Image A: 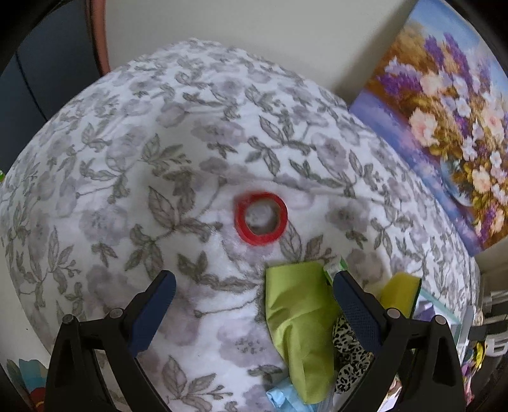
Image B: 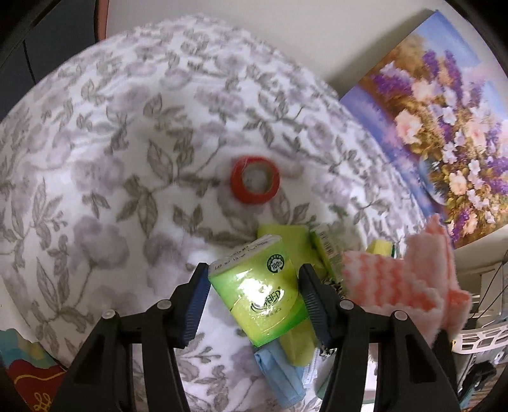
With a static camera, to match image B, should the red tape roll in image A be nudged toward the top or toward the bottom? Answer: toward the top
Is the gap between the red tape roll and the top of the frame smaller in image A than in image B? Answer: no
